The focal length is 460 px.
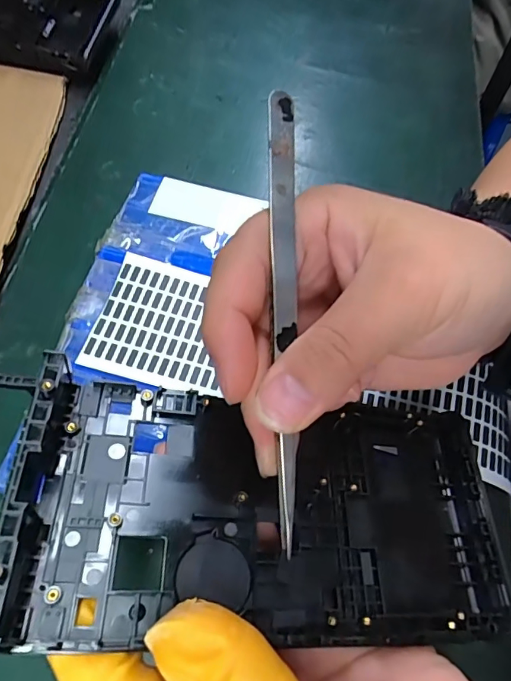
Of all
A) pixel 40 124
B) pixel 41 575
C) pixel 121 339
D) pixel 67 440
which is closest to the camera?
pixel 41 575

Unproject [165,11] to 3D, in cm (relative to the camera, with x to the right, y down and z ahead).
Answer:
(-6.8, -24.8, 36.9)

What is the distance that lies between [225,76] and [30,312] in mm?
217

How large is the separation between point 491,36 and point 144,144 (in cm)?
68.7

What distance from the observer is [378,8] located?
1.290 feet

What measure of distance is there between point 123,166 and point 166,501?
223mm

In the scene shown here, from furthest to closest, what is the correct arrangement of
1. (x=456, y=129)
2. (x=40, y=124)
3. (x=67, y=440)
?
(x=456, y=129) > (x=40, y=124) > (x=67, y=440)

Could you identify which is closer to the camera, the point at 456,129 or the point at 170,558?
the point at 170,558

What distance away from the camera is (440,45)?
1.275 ft

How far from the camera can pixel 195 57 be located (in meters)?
0.346

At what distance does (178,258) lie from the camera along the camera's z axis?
9.91 inches

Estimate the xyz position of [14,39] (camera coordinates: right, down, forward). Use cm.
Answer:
(-15.2, -18.9, 30.9)

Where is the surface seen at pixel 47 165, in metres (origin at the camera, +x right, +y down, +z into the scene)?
(-0.126, -0.104, 0.289)

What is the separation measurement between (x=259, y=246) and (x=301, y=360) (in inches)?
1.39

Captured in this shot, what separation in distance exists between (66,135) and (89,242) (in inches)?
3.48

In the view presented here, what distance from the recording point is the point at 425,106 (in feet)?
1.095

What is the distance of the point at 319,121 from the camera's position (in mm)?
321

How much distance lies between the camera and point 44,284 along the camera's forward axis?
0.826ft

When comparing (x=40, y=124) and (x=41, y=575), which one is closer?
(x=41, y=575)

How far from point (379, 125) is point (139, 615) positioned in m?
0.321

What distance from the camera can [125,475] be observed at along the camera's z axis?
0.138 m

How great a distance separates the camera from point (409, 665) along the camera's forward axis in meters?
0.125

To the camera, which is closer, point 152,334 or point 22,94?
point 152,334
